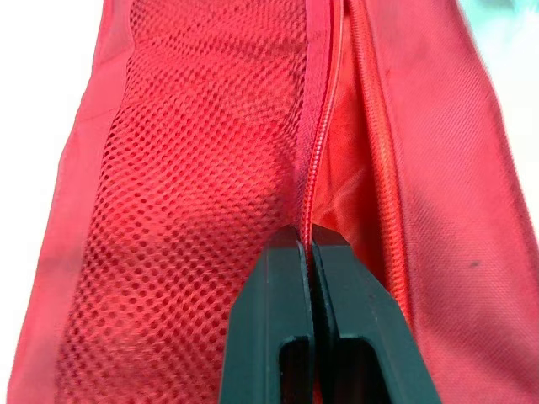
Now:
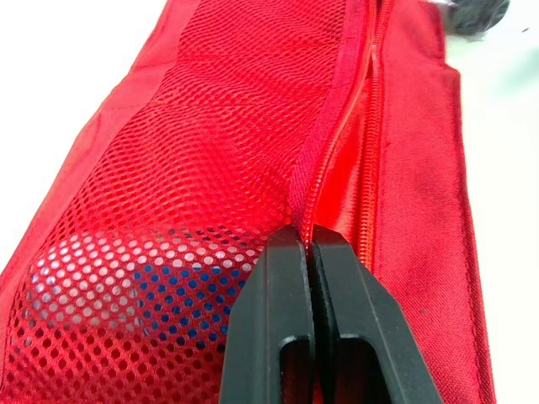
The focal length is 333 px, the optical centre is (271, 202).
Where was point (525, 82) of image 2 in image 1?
out of view
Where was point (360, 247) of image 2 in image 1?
[365, 71]
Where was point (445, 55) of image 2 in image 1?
out of view
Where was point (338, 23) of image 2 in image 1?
out of view
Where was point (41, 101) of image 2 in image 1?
[52, 58]
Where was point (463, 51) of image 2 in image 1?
out of view
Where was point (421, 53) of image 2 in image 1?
out of view
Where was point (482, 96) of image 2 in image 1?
out of view
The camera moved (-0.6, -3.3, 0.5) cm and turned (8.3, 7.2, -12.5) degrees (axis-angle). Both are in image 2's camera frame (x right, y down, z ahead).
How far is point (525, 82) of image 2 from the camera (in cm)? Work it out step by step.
In image 1: out of view, so can't triangulate
Depth by eye ≈ 16.1 cm
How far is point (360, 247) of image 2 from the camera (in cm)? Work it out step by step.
In image 1: (365, 71)
Lens distortion: small
Corrected for the turn = (365, 71) rotated by (-8.3, -7.2, 12.5) degrees = (338, 144)
Parallax in y = 144 - 247 = -103 px
Pixels from centre = 144 - 202 = -58 px
Depth = (focal length × move down - pixels from centre × move ahead) / parallax = (333 × (-3.3) - (-58) × 0.5) / (-103) = (-1098.9 - (-29)) / (-103) = -1069.9 / (-103) = 10.4 cm
